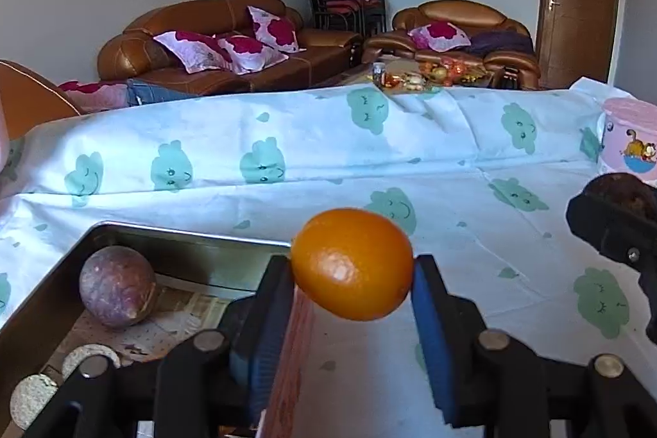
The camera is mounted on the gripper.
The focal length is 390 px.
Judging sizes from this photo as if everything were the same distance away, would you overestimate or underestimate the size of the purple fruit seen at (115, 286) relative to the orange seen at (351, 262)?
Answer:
Underestimate.
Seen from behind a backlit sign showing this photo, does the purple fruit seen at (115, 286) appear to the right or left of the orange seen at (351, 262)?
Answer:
Right.
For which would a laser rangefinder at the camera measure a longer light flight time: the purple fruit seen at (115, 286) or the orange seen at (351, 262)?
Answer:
The purple fruit.
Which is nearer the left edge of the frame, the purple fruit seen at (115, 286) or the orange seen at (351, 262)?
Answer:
The purple fruit.
